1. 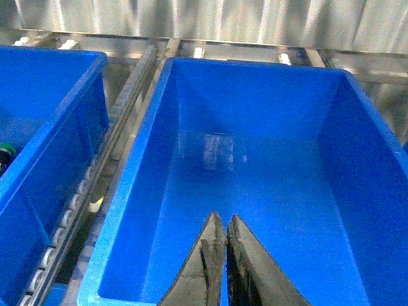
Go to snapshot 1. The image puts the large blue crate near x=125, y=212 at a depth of 32.0 centimetres.
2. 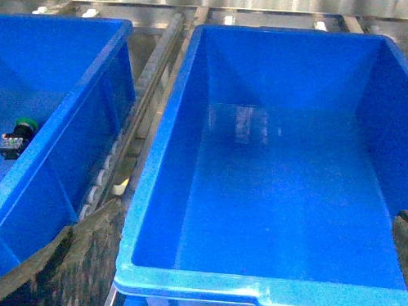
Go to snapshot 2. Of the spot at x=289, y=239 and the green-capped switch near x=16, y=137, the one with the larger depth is the green-capped switch near x=16, y=137.
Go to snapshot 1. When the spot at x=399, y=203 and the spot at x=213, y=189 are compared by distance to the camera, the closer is the spot at x=399, y=203.
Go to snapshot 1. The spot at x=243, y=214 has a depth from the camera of 53.0 centimetres.
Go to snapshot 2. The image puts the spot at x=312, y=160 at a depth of 58.2 centimetres.
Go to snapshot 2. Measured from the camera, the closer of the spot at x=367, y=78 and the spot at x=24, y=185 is the spot at x=24, y=185.
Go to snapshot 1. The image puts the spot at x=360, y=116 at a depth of 51.8 centimetres.
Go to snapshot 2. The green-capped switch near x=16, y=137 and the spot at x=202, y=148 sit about 32.4 centimetres from each other.
